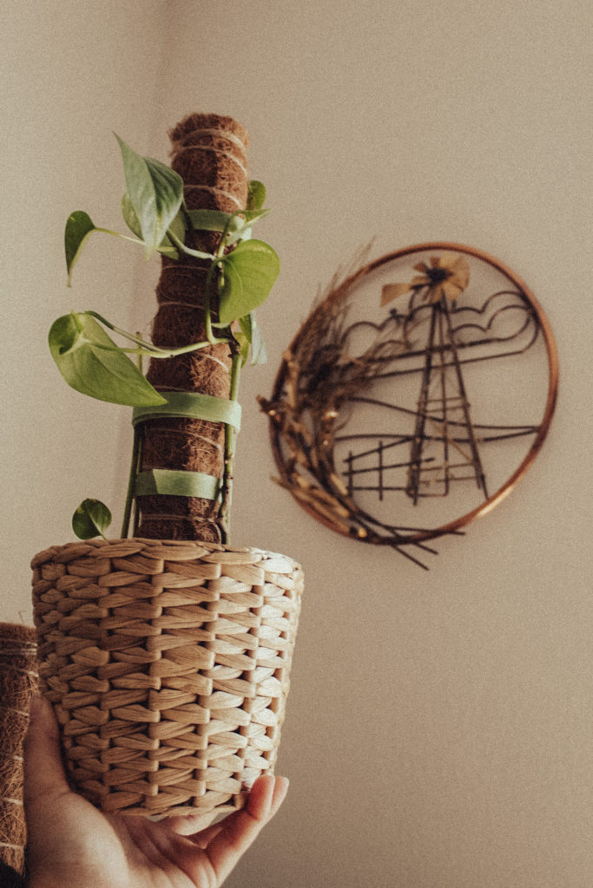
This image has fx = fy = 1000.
<question>Edge to edge, how wide is the copper ring frame at x=542, y=428?</question>
<answer>0.288 meters or so.</answer>
<question>How far should the jaws open to grab the moss pole wrapped with twine at x=181, y=327?</question>
<answer>My estimate is 0.044 meters.</answer>
<question>What is the depth value of the copper ring frame at x=542, y=428?</question>
<answer>Somewhere near 0.904 meters.</answer>
<question>Identify whichever of the plant stem at x=229, y=453 and the woven rattan basket at x=165, y=669 lies farther from the camera.</question>
<answer>The plant stem is more distant.</answer>
<question>Give an estimate of the distance between the plant stem at x=229, y=453 and the copper ring frame at x=542, y=428.</question>
<answer>That's roughly 0.418 meters.</answer>
